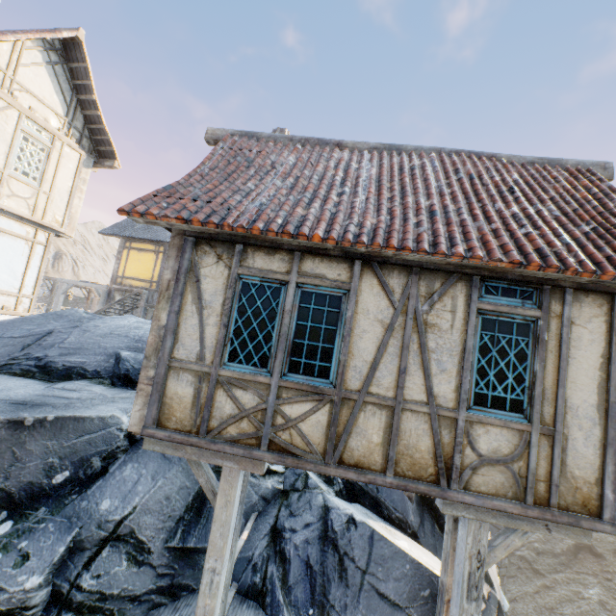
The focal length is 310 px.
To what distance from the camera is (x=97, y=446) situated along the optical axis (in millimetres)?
4926

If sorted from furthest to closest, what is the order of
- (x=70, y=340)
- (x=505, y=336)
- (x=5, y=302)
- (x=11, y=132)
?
(x=5, y=302)
(x=11, y=132)
(x=70, y=340)
(x=505, y=336)

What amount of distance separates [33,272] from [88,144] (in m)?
5.01

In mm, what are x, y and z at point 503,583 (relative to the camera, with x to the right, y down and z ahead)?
(8635, 12157, 13578)

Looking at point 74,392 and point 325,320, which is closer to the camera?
point 325,320

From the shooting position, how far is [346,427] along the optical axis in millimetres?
4020

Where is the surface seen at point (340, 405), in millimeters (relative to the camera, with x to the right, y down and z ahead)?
(428, 1297, 4090)

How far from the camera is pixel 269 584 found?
554 cm

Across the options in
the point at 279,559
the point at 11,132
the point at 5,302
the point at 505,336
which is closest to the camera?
the point at 505,336

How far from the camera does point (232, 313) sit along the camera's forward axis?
438 cm

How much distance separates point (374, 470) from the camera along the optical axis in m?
3.96

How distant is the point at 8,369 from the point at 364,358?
21.9 feet

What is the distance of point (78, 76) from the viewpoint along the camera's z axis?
1022 cm

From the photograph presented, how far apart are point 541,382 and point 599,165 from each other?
5290 mm

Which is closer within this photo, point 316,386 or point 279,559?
point 316,386

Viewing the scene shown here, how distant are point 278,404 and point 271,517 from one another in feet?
12.9

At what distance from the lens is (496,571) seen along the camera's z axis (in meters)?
7.90

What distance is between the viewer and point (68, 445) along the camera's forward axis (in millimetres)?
4676

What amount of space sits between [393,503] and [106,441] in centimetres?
588

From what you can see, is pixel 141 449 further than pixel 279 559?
No

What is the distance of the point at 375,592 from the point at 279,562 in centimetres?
183

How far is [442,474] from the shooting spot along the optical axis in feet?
12.6

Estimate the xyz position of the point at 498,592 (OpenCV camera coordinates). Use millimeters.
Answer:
(4590, 6868, 7438)
